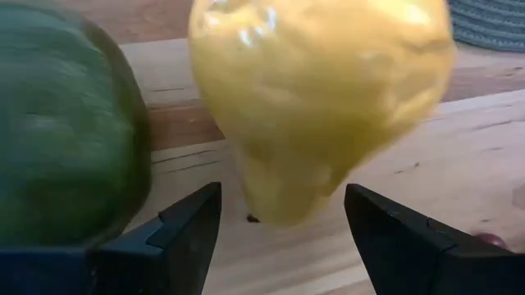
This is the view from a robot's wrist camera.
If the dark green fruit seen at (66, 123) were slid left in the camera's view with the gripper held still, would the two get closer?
no
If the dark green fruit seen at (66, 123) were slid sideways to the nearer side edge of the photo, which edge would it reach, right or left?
left
